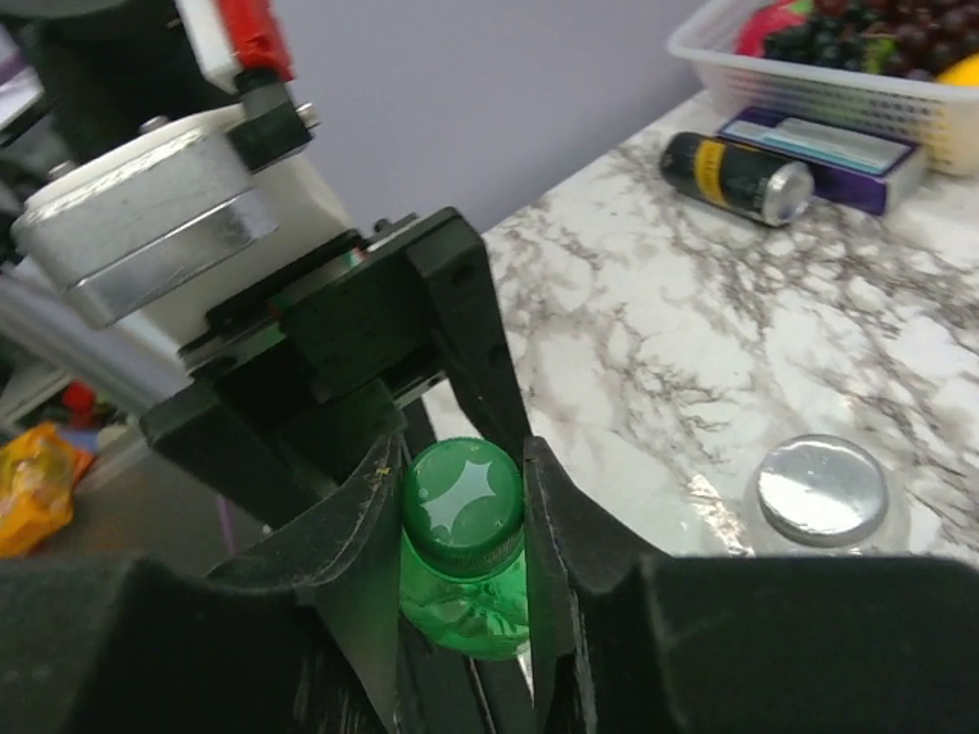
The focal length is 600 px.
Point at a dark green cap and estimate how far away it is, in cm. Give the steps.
Pixel: (464, 485)
Edge pixels: (462, 438), (462, 575)
Size in the image = 575 - 438 = 137 px
Physical size ≈ 3.1 cm
Depth = focal length * physical size / size in the image = 600 * 3.1 / 137 = 13.6 cm
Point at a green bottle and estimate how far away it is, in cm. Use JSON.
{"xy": [464, 569], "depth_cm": 13.5}
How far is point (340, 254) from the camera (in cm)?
17.1
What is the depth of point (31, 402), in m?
2.109
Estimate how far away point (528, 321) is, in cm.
62.2
